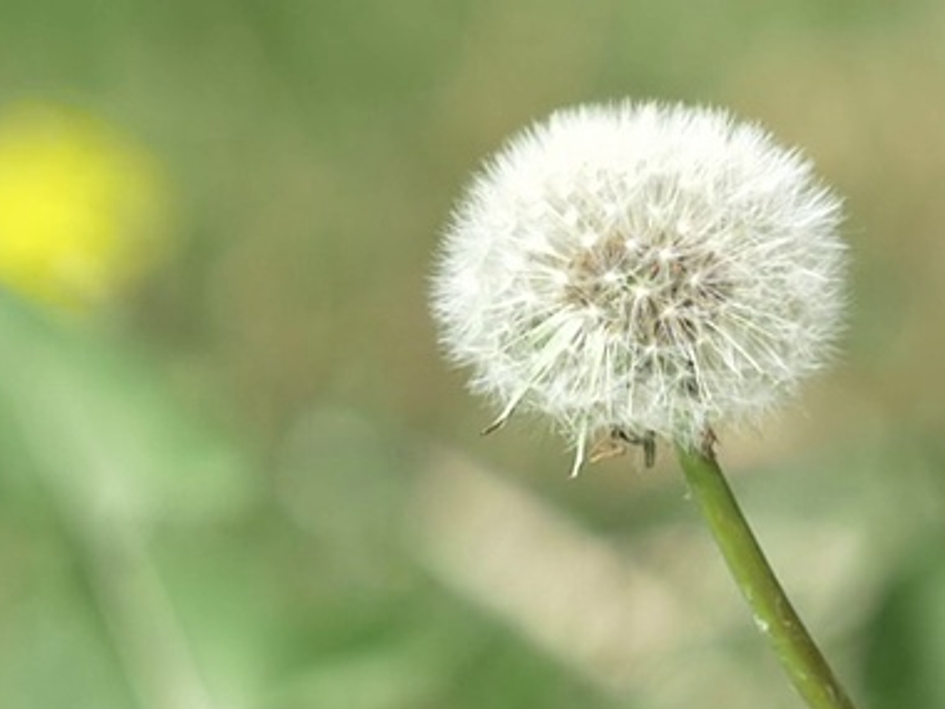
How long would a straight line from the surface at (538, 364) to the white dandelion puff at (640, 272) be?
15 mm

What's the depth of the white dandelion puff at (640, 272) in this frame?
364 mm

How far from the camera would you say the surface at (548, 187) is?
368 mm

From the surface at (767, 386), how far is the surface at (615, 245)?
22 mm

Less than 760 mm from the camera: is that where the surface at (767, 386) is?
yep

